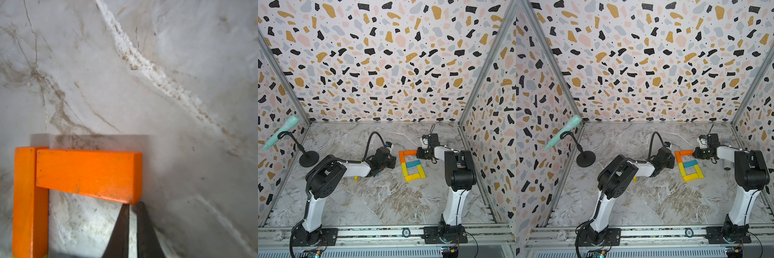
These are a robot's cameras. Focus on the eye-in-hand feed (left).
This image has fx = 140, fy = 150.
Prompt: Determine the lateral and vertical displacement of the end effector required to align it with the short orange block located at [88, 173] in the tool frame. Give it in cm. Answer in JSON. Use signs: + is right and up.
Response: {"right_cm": -3, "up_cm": 2}

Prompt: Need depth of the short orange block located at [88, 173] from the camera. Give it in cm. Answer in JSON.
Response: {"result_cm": 10}

